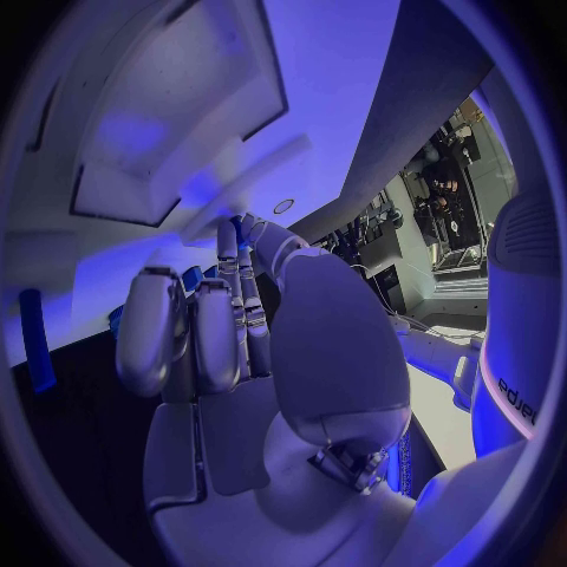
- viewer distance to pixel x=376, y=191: 33.4 centimetres
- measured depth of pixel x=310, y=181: 14.3 centimetres
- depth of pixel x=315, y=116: 7.3 centimetres
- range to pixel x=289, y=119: 6.9 centimetres
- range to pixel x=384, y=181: 27.5 centimetres
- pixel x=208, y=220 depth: 10.9 centimetres
